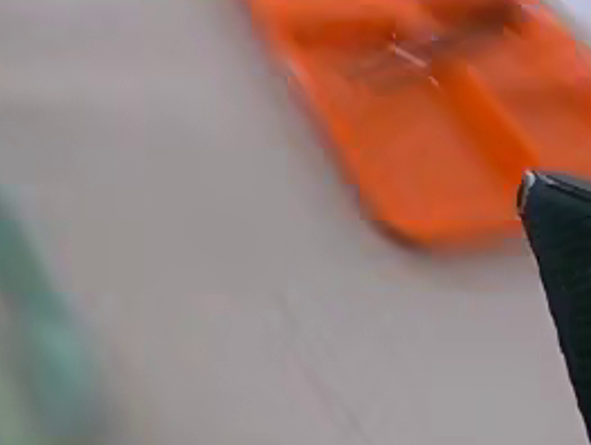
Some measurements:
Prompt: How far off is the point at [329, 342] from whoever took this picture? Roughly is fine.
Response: That's 16 in.

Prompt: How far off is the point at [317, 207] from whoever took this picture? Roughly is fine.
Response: That's 18 in.

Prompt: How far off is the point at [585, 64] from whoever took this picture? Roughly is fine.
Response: That's 25 in.

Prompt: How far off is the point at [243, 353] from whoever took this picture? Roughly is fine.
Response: That's 16 in.

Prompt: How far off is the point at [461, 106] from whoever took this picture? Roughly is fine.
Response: That's 22 in.

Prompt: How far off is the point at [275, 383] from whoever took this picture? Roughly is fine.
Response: That's 15 in.

